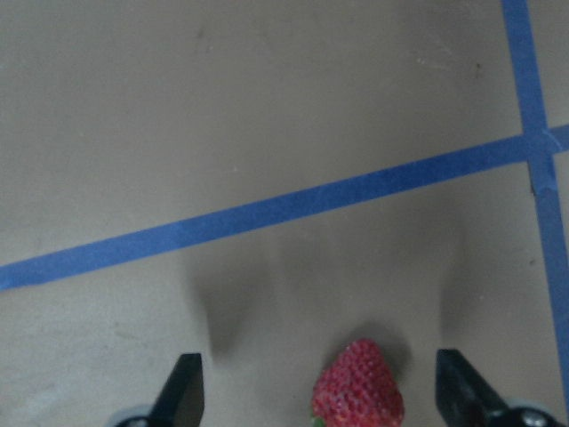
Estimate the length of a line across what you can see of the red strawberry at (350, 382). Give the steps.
Physical size: about 2.7 cm
Endpoints: (316, 382), (395, 382)
Size in pixels = 395 - 316 = 79 px
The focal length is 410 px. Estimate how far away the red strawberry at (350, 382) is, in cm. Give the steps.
Distance from the camera = focal length * physical size / size in pixels = 410 * 2.7 / 79 = 14.0 cm
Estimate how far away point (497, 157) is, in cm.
15.5
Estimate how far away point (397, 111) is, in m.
0.150
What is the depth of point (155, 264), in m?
0.150
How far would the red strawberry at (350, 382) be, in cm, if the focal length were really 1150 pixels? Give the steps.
Distance from the camera = focal length * physical size / size in pixels = 1150 * 2.7 / 79 = 39.3 cm
